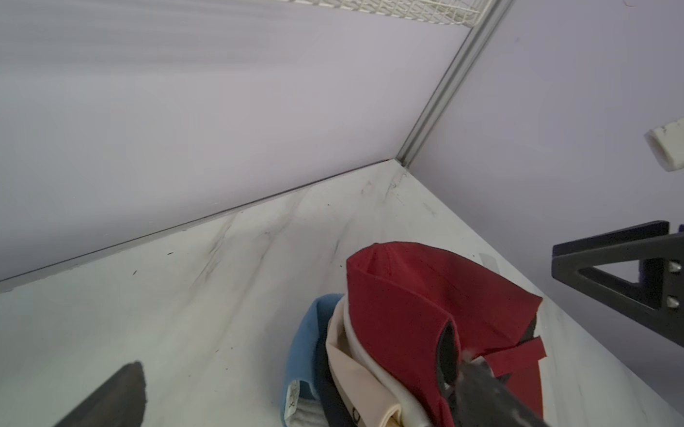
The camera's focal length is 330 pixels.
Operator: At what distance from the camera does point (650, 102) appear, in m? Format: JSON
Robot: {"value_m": 0.533}
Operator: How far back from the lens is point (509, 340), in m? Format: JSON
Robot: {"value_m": 0.327}
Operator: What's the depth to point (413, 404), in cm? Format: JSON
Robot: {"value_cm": 22.7}
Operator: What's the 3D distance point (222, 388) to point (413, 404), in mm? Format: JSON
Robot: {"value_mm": 180}
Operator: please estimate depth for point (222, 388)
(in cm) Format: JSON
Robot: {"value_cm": 30.3}
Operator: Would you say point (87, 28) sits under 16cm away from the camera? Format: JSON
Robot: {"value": false}
